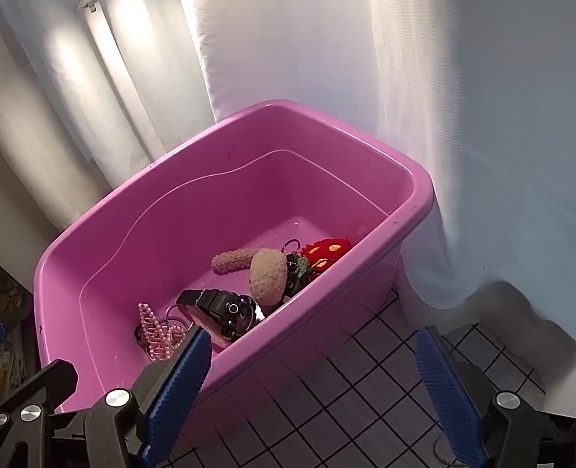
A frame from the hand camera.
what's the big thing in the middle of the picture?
it's a pink open-topped bin with a few small items inside.
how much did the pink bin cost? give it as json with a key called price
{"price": "can't tell from the photo"}
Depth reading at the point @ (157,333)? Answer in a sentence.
Judging by eye, the point @ (157,333) is 36.3 cm from the camera.
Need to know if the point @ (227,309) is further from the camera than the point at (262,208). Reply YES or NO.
NO
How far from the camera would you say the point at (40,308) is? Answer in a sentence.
The camera sees the point at (40,308) at a depth of 24.6 cm.
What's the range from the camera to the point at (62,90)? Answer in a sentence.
From the viewpoint of this photo, the point at (62,90) is 39.5 cm away.
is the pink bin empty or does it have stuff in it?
it has some stuff in it
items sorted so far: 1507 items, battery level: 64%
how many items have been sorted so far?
1507 items have been sorted so far.
